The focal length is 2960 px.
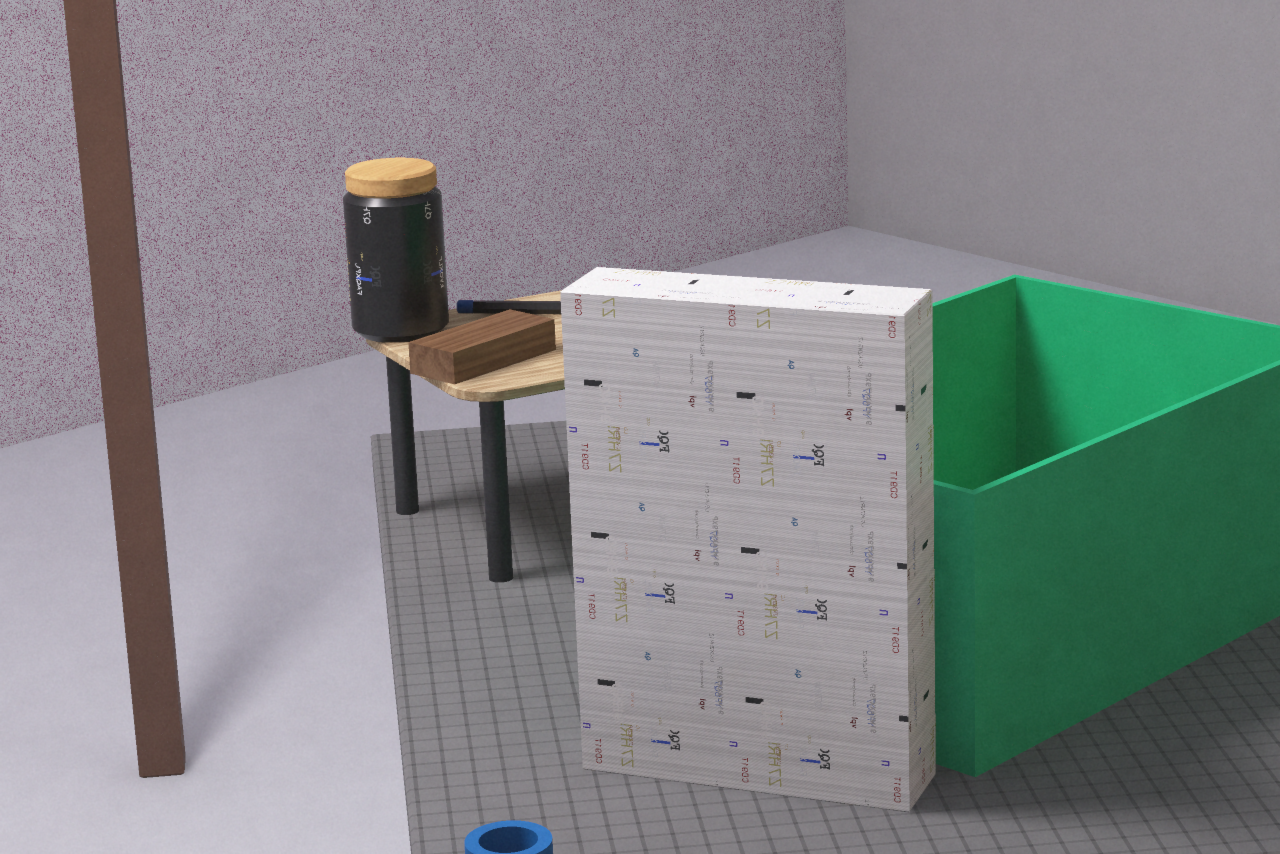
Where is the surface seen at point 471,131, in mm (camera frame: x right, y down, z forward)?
(-297, -520, 5211)

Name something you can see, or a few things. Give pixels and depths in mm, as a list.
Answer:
- box (753, 532): 1621 mm

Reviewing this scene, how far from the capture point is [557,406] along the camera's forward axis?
482.3 cm

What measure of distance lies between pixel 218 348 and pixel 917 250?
1449mm

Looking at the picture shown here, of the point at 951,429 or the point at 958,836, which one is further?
the point at 951,429

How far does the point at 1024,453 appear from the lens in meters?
2.085

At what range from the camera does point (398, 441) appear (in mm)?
2121

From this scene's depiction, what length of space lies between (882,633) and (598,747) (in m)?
0.193

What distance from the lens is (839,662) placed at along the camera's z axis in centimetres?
162.6

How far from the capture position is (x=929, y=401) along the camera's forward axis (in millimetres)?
1608

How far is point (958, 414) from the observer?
203.2 cm

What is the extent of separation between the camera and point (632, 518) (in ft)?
5.402

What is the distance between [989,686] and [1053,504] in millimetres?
110

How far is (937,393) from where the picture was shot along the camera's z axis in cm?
201.0

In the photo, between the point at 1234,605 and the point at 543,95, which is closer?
the point at 1234,605

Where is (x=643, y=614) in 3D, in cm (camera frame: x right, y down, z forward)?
(0.2, 10.5, 166.3)

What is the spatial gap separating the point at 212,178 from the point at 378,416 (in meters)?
0.487

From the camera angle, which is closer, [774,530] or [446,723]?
[774,530]
